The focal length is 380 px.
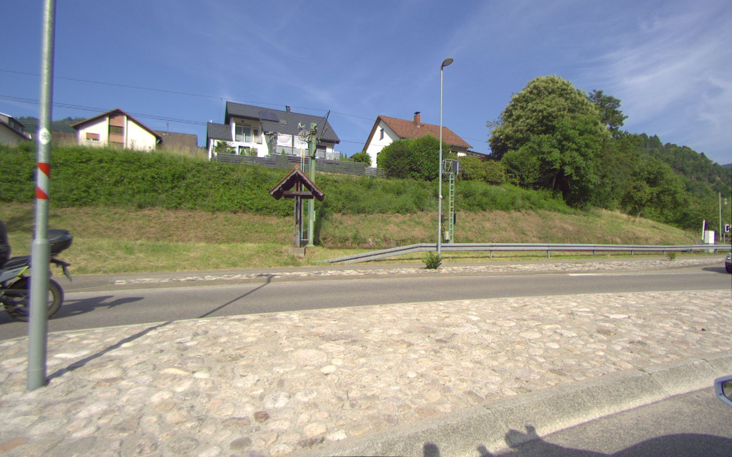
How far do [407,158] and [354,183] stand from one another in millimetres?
6953

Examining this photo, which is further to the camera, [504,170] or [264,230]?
[504,170]

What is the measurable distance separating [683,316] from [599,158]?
49.3 m

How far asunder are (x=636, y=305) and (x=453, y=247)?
1305 cm

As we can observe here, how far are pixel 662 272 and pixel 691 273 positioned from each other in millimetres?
886

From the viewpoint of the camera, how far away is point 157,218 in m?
23.8

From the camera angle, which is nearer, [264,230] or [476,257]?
[476,257]

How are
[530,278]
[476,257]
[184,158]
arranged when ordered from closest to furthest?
[530,278] → [476,257] → [184,158]

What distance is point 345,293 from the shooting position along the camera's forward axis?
304 inches

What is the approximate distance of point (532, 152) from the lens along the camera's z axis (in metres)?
43.9

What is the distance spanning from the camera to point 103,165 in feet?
84.8

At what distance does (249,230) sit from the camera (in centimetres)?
2529

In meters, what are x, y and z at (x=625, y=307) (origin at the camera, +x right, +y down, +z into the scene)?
(4.17, 1.19, 6.12)

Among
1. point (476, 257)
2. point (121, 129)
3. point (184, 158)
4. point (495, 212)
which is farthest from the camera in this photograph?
point (121, 129)

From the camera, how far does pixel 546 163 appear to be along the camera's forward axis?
44722 mm

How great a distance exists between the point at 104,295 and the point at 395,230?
2442 centimetres

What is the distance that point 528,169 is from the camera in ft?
143

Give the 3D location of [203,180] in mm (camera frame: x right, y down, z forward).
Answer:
(-12326, -3619, 27965)

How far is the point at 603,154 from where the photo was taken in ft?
164

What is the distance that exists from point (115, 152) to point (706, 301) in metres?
33.1

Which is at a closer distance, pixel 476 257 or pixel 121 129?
pixel 476 257

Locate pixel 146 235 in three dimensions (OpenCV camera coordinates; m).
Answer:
(-13.09, 0.24, 22.10)

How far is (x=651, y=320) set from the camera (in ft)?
17.6
